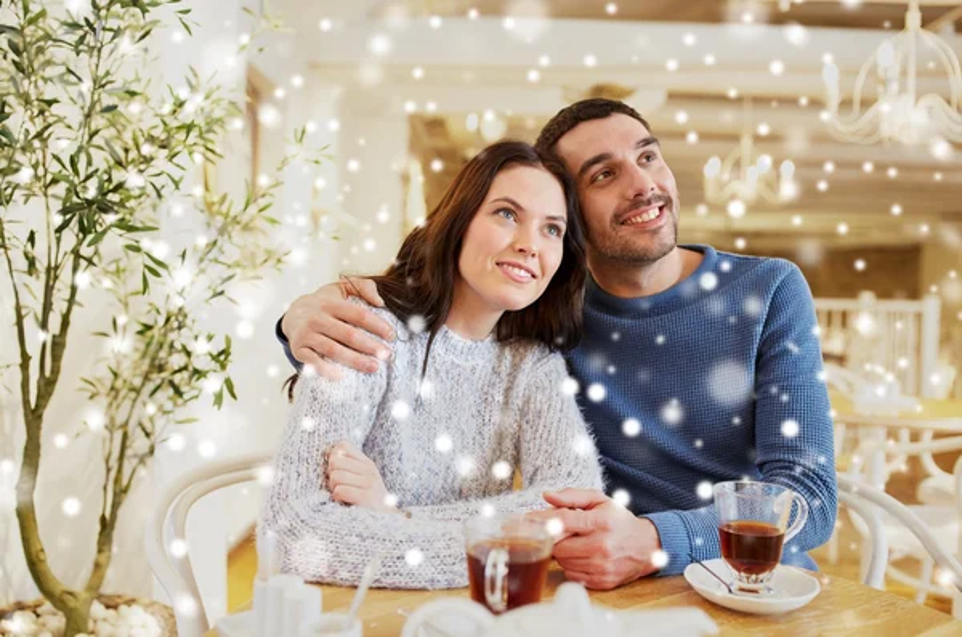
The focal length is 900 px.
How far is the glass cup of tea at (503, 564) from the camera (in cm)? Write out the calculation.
Edge pixels: (501, 514), (501, 613)
Actual size ≈ 9.0 cm
Size in pixels = 613 − 514 = 99 px
Distance from the camera = focal length × actual size / size in pixels = 900 × 9.0 / 99 = 81.8 cm
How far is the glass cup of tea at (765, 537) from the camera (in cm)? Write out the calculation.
Edge pixels: (760, 482), (760, 594)
Actual size ≈ 12.0 cm
Size in pixels = 594 − 482 = 112 px
Distance from the camera = focal length × actual size / size in pixels = 900 × 12.0 / 112 = 96.4 cm
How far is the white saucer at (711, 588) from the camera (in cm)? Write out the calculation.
Edge pixels: (682, 573), (821, 589)
Actual size ≈ 14.9 cm
Size in pixels = √((821 − 682)² + (589 − 573)²) = 140 px
Distance from the camera = focal length × actual size / size in pixels = 900 × 14.9 / 140 = 95.8 cm
